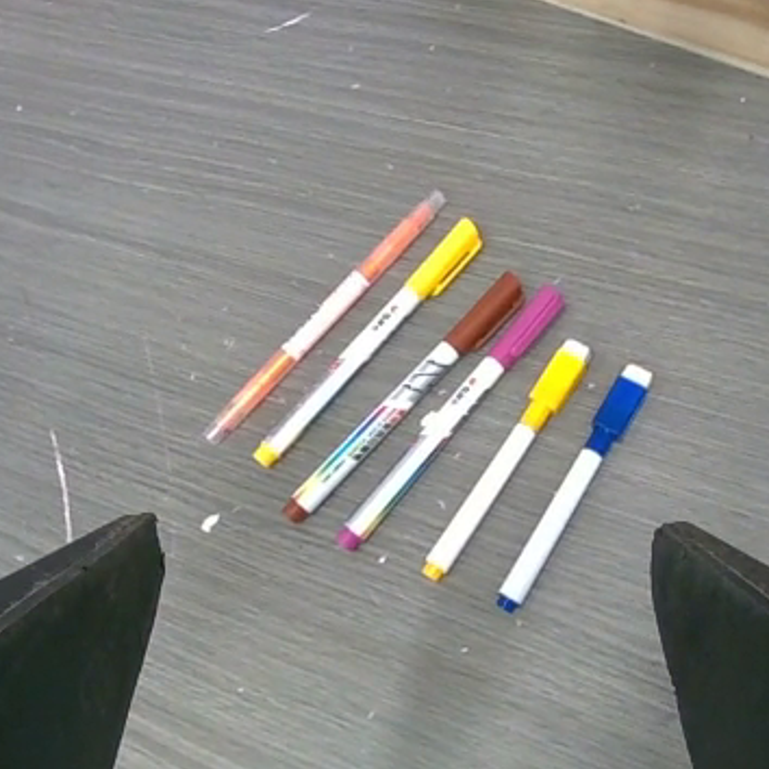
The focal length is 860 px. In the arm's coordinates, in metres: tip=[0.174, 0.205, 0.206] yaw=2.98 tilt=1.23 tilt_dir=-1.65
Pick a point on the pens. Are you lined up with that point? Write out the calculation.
Pens: pixel (481, 376)
Going straight down, the gripper lands at: (521, 652)
Gap right in the image ≈ -0.011 m
Gap up in the image ≈ 0.111 m
Image right, in the arm's axes = (cos(yaw), sin(yaw)) = (cos(2.98), sin(2.98)) = (-0.987, 0.161)
Image up, in the arm's axes = (-sin(yaw), cos(yaw)) = (-0.161, -0.987)
Move = gap right × image right + gap up × image up = -0.011 × (-0.987, 0.161) + 0.111 × (-0.161, -0.987) = (-0.007, -0.111) m
Target = tip + move = (0.174, 0.205) + (-0.007, -0.111) = (0.167, 0.094) m
Distance to move = √((-0.007)² + (-0.111)²) = 0.111 m
Lined up (within 0.02 m)? 0.111 ≥ 0.02, so no
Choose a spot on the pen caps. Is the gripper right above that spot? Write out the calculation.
Pen caps: pixel (555, 372)
Going straight down, the gripper lands at: (521, 652)
Gap right in the image ≈ 0.020 m
Gap up in the image ≈ 0.109 m
Image right, in the arm's axes = (cos(yaw), sin(yaw)) = (cos(2.98), sin(2.98)) = (-0.987, 0.161)
Image up, in the arm's axes = (-sin(yaw), cos(yaw)) = (-0.161, -0.987)
Move = gap right × image right + gap up × image up = 0.020 × (-0.987, 0.161) + 0.109 × (-0.161, -0.987) = (-0.037, -0.104) m
Target = tip + move = (0.174, 0.205) + (-0.037, -0.104) = (0.137, 0.101) m
Distance to move = √((-0.037)² + (-0.104)²) = 0.110 m
Lined up (within 0.02 m)? 0.110 ≥ 0.02, so no
